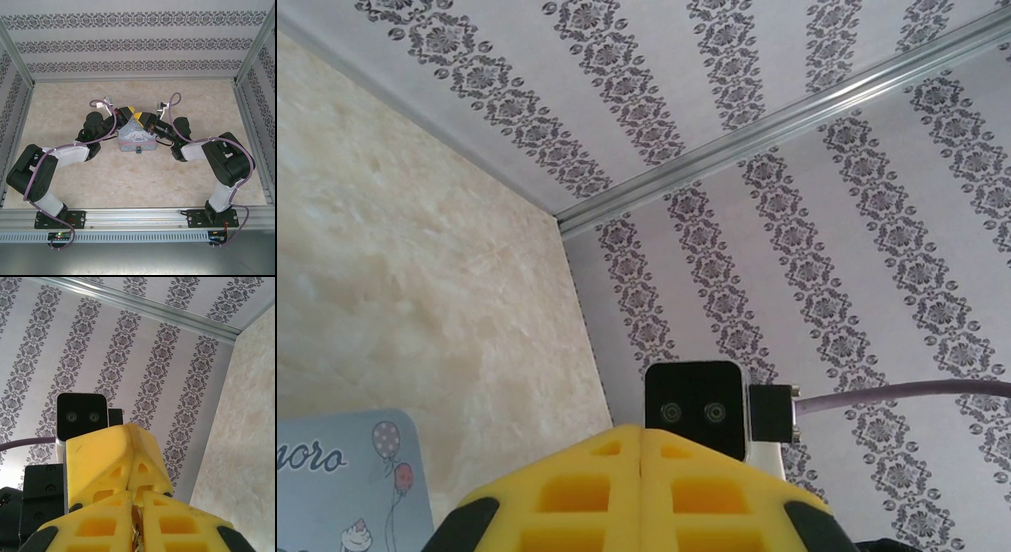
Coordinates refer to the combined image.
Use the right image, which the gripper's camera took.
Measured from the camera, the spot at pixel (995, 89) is 670mm away.
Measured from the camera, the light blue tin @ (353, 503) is 184mm away.
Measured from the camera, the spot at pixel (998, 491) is 566mm away.
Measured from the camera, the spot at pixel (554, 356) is 567mm away.
